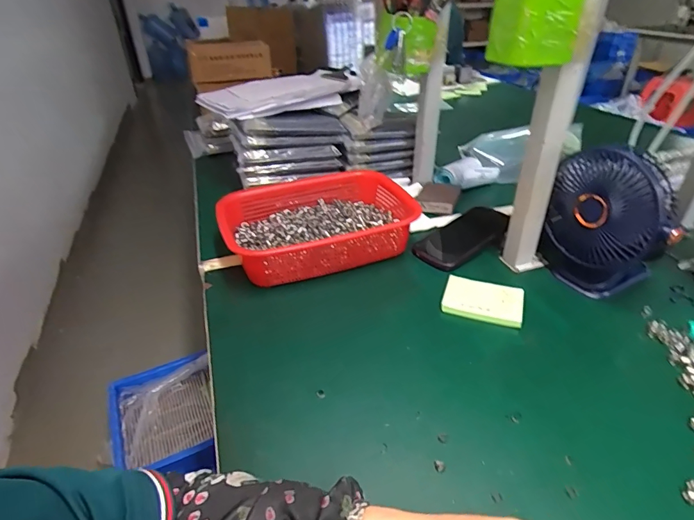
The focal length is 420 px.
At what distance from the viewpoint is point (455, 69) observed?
6.081ft

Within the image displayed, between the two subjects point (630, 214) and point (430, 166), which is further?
point (430, 166)

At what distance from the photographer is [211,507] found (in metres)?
0.282

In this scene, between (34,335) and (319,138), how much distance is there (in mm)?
1502

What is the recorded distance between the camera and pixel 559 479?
0.358m

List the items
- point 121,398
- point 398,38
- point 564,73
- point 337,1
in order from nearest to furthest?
1. point 564,73
2. point 398,38
3. point 121,398
4. point 337,1

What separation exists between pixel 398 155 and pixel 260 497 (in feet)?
2.297

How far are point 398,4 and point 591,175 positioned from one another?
1.271 ft

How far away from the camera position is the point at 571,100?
19.53 inches

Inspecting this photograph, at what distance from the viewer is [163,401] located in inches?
44.95

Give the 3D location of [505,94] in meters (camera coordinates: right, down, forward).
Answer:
(0.663, -0.691, 1.735)

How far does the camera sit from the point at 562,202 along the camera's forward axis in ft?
1.829

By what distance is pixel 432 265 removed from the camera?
62.3 centimetres

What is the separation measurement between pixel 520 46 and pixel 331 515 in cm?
44.5

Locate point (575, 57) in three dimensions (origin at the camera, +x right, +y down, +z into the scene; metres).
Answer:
(0.249, -0.221, 0.455)

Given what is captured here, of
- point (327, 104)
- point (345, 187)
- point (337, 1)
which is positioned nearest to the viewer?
point (345, 187)

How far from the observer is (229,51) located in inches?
56.95

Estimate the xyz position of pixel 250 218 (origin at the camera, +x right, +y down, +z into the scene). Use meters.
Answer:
(-0.165, -0.070, 0.709)

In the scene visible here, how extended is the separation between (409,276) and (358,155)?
1.045 feet

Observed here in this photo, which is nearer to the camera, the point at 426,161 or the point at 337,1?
the point at 426,161

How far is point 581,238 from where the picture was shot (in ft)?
1.785

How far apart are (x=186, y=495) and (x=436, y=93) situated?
700mm

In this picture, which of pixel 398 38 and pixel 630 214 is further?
pixel 398 38
